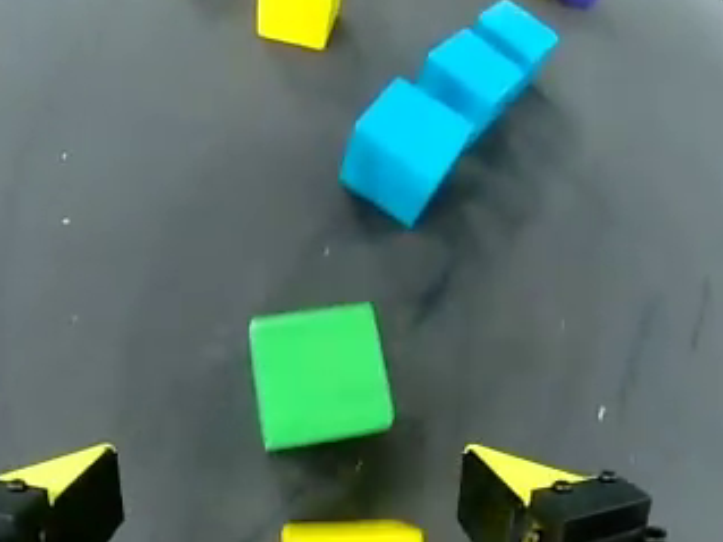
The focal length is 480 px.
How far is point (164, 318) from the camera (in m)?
0.139
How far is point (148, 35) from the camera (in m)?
0.182
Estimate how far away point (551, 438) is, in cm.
13.8
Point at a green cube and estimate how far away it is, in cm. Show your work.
Pixel: (320, 375)
Opposite edges: (312, 312), (329, 440)
Span in pixels = √((329 − 312)² + (440 − 312)²) = 129 px
Actual span ≈ 3.0 cm
Distance = focal length × actual span / span in pixels = 480 × 3.0 / 129 = 11.2 cm
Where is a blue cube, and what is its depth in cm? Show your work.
Pixel: (406, 144)
Opposite edges: (359, 122), (442, 178)
Span in pixels = √((442 − 359)² + (178 − 122)²) = 100 px
Actual span ≈ 2.9 cm
Distance = focal length × actual span / span in pixels = 480 × 2.9 / 100 = 13.9 cm
